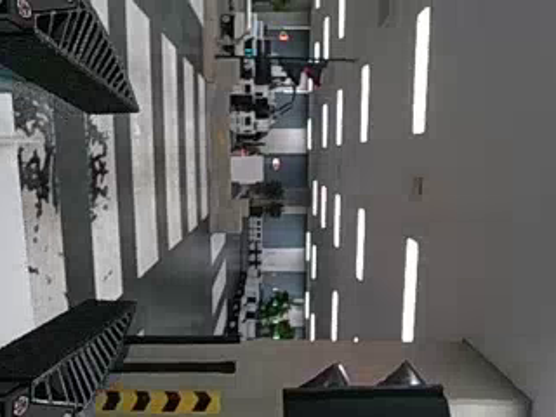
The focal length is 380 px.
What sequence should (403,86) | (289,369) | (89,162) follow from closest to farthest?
(89,162)
(289,369)
(403,86)

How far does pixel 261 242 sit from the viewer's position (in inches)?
511.11

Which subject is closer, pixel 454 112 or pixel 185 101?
pixel 454 112

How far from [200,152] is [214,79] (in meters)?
1.434

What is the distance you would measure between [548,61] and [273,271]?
11.487m

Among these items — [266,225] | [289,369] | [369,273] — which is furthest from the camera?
[266,225]

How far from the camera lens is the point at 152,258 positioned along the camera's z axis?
3467 mm

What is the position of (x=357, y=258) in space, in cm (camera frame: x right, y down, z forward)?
(139.3, 87.5, 670.3)

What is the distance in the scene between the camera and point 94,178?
2.336m

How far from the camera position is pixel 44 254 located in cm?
181.1

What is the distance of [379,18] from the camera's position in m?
5.375

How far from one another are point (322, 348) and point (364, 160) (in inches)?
160.72

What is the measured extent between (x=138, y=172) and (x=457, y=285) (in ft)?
9.314

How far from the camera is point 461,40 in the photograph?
10.382 feet

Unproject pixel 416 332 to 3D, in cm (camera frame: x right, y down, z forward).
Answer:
(148.4, 133.9, 408.1)

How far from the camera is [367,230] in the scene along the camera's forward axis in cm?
620.4

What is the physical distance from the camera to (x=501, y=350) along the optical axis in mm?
2609

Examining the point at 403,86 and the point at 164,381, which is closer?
the point at 164,381

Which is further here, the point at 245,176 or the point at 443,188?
the point at 245,176

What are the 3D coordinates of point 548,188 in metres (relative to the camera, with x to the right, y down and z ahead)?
(1.548, -0.115, 2.176)

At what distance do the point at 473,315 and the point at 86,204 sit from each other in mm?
2901

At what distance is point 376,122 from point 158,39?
11.071 feet

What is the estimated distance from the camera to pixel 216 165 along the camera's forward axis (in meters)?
6.894
